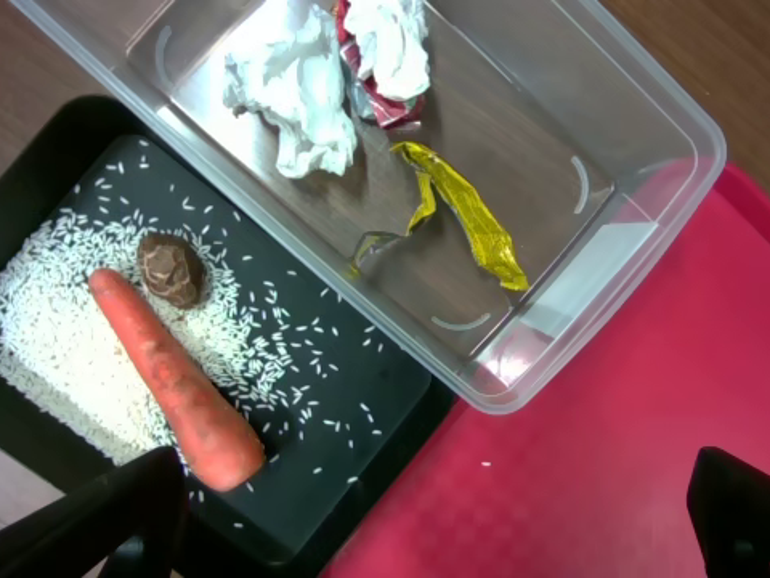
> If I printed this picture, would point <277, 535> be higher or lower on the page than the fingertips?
lower
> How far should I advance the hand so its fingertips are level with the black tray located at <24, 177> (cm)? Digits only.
21.0
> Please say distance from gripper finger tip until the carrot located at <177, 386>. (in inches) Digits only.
9.9
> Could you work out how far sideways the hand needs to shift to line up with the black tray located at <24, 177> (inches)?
9.0 left
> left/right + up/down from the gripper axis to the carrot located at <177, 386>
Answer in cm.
15.1 left and 10.8 down
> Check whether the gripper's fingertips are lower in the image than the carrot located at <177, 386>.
yes
